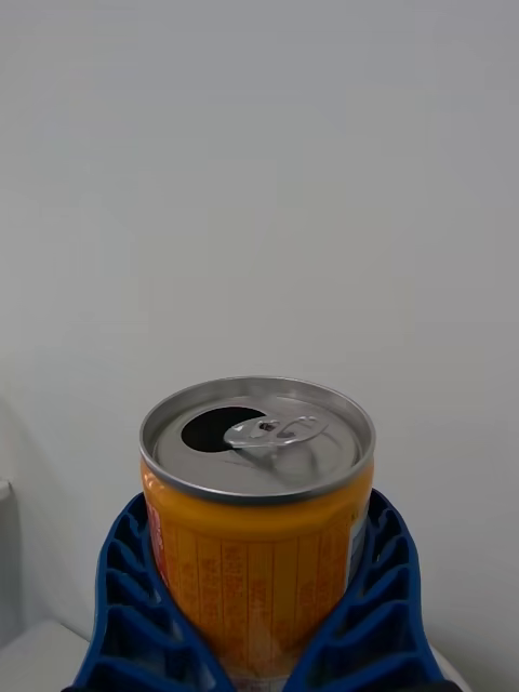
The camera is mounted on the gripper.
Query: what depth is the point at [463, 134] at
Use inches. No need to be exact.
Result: Estimated at 10 inches.
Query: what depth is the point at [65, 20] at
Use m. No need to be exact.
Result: 0.38 meters, roughly.
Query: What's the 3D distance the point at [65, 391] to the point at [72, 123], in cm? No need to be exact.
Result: About 31 centimeters apart.
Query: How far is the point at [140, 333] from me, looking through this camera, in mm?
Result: It's 427 millimeters away.
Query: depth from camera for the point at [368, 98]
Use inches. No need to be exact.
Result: Close to 10 inches.
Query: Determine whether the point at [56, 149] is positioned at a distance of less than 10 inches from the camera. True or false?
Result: False
